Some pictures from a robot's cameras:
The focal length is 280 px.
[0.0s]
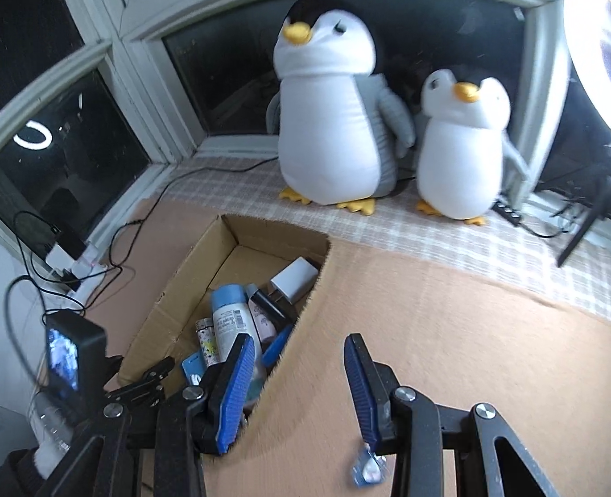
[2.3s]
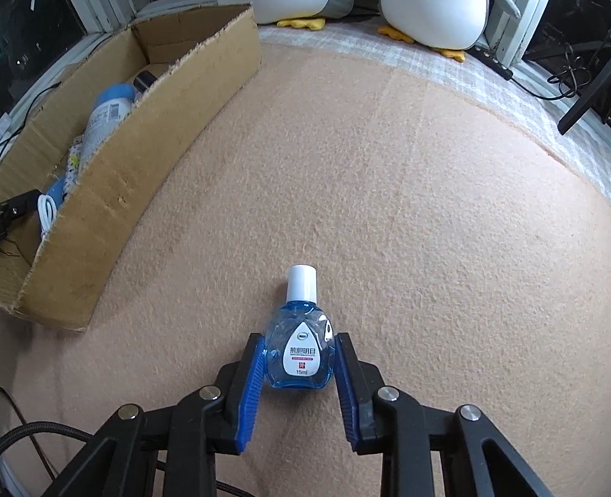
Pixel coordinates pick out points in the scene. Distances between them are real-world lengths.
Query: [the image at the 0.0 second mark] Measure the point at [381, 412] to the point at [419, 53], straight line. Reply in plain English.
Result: It's about 41.9 cm.
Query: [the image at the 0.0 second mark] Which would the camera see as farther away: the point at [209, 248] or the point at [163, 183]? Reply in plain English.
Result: The point at [163, 183] is the more distant one.
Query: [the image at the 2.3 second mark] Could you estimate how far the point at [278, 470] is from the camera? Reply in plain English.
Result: I'd say 10.3 cm.
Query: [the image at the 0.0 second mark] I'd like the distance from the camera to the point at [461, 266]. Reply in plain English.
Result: Its depth is about 31.3 cm.
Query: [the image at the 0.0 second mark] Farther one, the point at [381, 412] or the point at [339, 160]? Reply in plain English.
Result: The more distant is the point at [339, 160].
